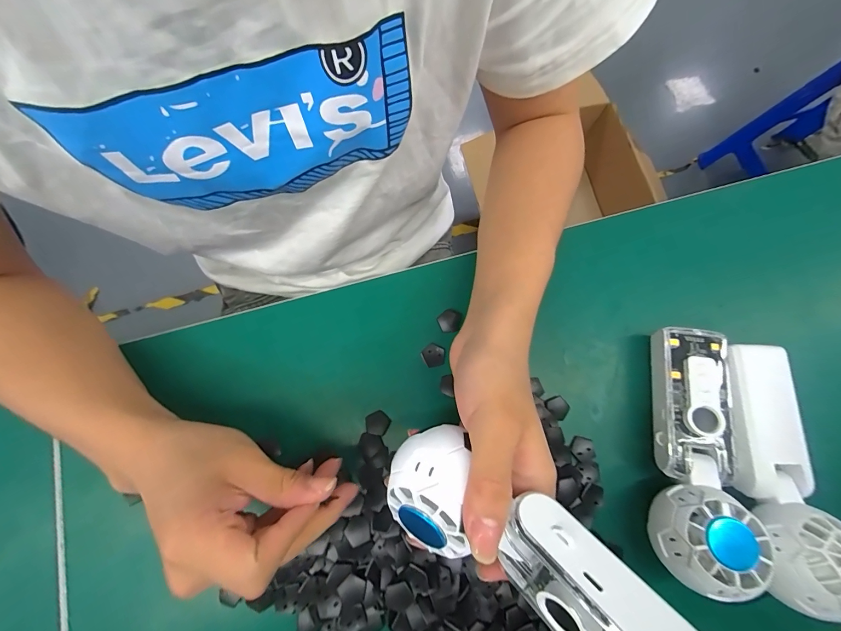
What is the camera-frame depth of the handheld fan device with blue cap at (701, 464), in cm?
24.7
